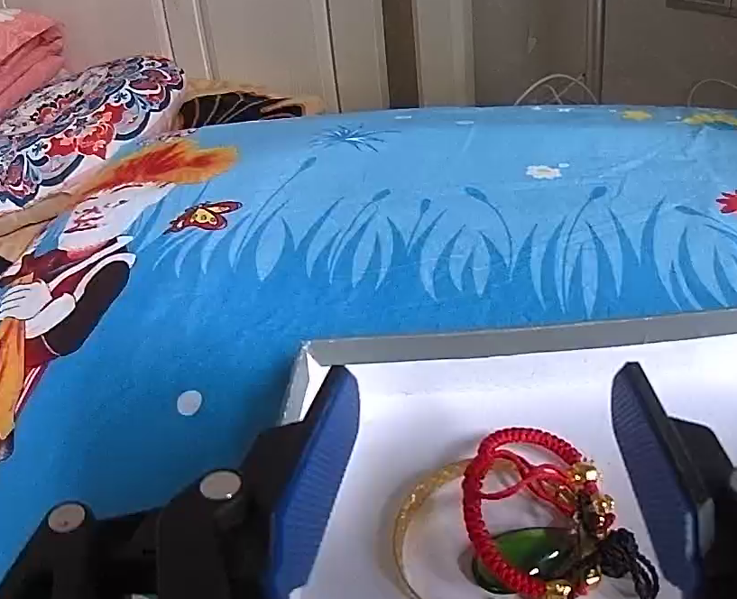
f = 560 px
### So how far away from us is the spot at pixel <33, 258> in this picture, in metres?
Close to 0.34 metres.

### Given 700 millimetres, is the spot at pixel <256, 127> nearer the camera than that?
Yes

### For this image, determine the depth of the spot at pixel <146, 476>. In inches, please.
8 inches.

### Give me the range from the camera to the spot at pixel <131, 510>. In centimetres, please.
The spot at pixel <131, 510> sits about 20 centimetres away.

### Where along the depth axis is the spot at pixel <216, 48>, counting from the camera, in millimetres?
836 millimetres.

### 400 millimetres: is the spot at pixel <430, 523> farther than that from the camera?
No

